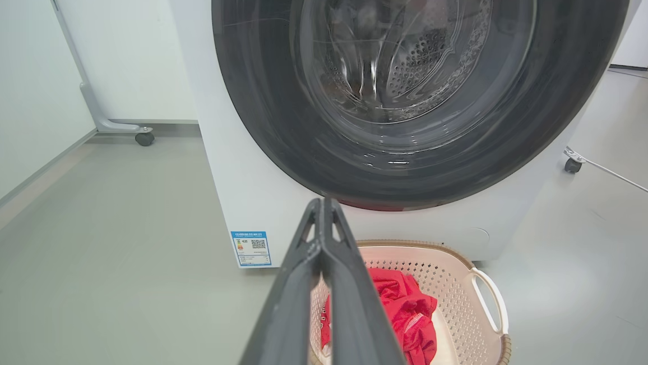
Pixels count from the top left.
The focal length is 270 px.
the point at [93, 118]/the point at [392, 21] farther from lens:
the point at [93, 118]
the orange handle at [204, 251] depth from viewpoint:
not visible
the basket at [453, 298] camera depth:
50.0 cm
